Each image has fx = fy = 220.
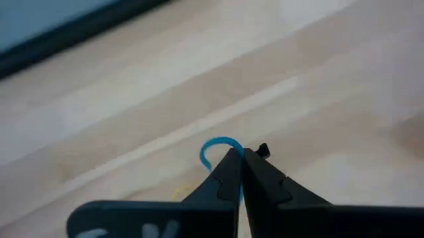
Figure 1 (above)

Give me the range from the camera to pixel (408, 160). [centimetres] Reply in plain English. Roughly 21.1 centimetres.
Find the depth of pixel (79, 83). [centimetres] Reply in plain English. The camera is 24.6 centimetres from pixel (79, 83).
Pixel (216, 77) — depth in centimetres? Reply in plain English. 23.6 centimetres, roughly.
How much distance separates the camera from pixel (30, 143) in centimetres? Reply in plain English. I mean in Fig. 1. About 24.0 centimetres.
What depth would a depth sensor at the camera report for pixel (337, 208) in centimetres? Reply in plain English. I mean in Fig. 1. Around 3.4 centimetres.
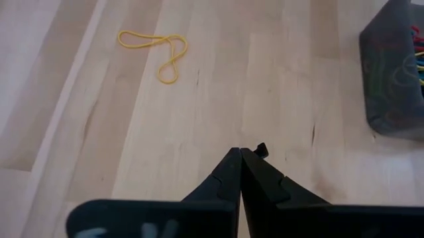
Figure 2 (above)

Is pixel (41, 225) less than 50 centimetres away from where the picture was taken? Yes.
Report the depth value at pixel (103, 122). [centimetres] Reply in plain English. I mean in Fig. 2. Roughly 26.5 centimetres from the viewpoint.
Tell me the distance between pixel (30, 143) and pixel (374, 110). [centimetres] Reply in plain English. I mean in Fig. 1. Around 37.6 centimetres.
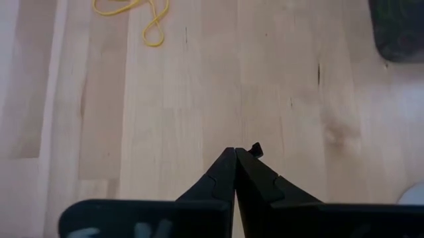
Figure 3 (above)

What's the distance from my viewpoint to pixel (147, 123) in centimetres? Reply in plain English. I'd say 25.0 centimetres.
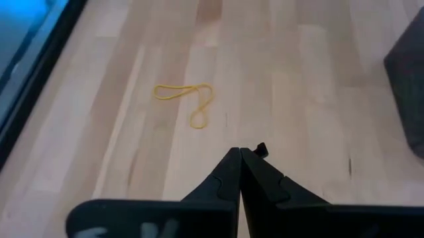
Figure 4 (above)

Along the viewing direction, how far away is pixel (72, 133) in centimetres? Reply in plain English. Looks like 32.2 centimetres.
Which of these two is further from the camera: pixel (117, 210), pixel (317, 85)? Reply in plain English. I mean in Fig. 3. Pixel (317, 85) is the farther one.
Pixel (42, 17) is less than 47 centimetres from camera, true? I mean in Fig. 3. Yes.
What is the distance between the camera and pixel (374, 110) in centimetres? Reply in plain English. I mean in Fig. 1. Around 22.0 centimetres.
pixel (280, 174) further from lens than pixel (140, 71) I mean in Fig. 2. No.
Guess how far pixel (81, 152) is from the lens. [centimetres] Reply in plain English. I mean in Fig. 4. 30.8 centimetres, roughly.
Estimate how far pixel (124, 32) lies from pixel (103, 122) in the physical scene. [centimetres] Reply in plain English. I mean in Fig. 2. About 13.6 centimetres.
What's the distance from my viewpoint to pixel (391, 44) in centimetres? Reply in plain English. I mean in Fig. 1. 22.8 centimetres or so.
